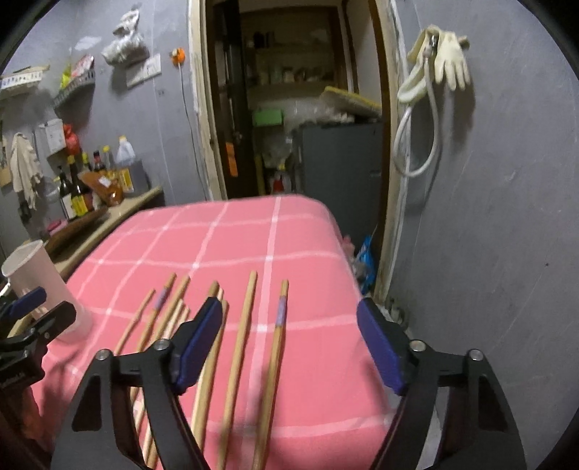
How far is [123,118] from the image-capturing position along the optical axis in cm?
61.8

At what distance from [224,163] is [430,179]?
0.825 meters

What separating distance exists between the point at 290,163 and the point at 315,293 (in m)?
1.545

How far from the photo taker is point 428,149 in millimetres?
645

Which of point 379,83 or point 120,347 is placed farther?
point 379,83

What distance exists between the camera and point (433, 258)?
2.400 feet

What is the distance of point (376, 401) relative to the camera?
0.406ft

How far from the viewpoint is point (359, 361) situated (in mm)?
158

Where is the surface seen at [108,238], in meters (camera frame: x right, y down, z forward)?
(-0.401, -0.007, 0.378)

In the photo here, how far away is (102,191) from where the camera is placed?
60.8cm

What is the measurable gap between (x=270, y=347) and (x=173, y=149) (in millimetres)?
806

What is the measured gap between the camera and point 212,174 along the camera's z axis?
2.560 ft

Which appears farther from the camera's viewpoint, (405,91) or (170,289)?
(405,91)

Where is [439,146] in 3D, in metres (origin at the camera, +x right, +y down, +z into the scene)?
(0.529, -0.331, 0.591)

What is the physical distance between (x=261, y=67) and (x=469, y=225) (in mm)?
1958

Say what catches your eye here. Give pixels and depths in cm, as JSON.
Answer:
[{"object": "chopsticks", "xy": [244, 327], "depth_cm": 19.9}, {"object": "pink desk", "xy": [311, 252], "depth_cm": 29.0}]

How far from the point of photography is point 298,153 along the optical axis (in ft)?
4.049

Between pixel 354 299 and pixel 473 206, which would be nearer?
pixel 354 299
